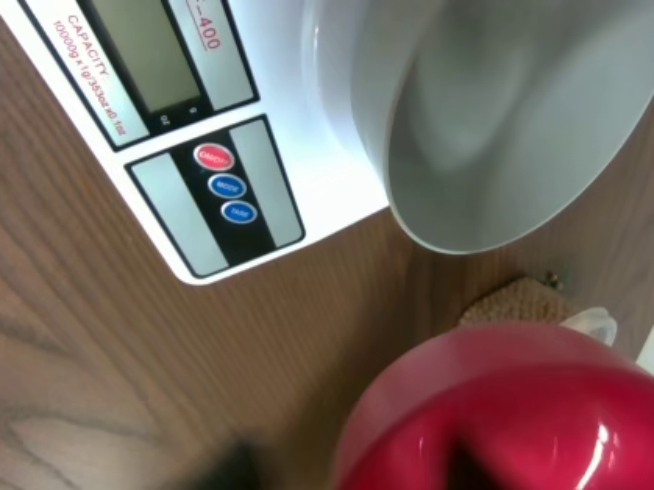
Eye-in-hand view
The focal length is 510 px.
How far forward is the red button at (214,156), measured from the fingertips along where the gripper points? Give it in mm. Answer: 126mm
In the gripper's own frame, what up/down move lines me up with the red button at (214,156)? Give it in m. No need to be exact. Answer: up 0.03m
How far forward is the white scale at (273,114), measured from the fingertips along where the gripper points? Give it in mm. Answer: 130mm
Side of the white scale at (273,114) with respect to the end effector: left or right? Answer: left
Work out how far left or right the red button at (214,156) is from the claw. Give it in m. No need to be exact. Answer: left 0.05m
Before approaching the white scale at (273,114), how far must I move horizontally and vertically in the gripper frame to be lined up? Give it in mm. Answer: left 29mm; up 45mm
